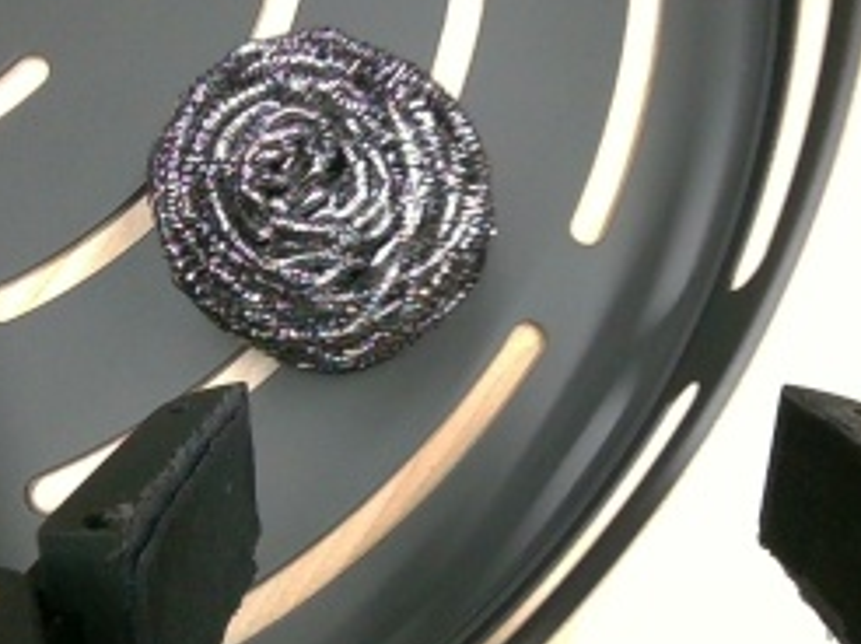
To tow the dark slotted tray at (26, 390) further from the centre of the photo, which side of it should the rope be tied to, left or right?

Left

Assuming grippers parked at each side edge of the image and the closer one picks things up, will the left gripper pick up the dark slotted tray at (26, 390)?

Yes

